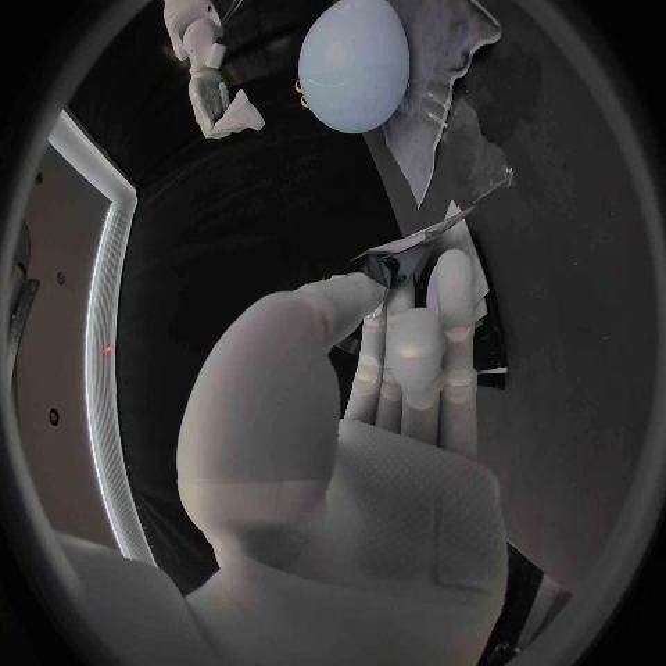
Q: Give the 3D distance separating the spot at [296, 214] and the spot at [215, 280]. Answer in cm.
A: 45.4
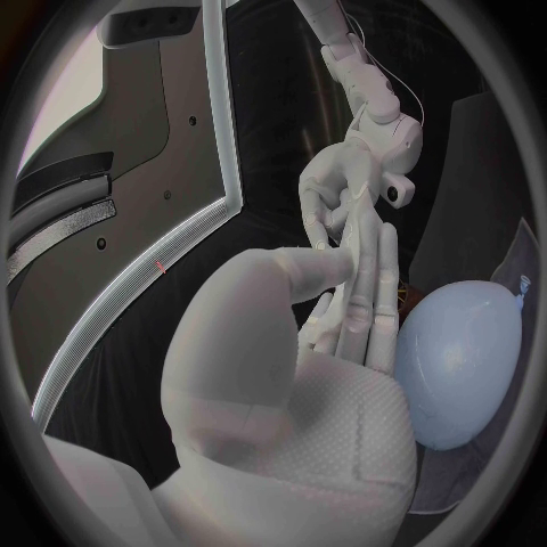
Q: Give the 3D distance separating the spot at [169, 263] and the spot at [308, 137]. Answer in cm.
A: 142.6
